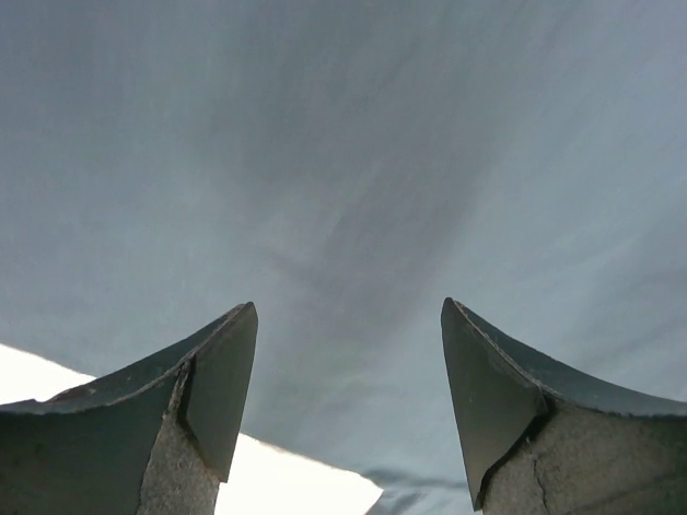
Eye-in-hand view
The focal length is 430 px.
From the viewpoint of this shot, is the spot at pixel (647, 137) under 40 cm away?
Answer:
yes
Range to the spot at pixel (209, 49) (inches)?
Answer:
7.9 in
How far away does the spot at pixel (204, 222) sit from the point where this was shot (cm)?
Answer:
23.2 cm
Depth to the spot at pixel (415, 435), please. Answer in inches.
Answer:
13.3 in
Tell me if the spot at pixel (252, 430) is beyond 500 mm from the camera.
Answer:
no
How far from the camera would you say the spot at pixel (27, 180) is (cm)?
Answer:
20.6 cm
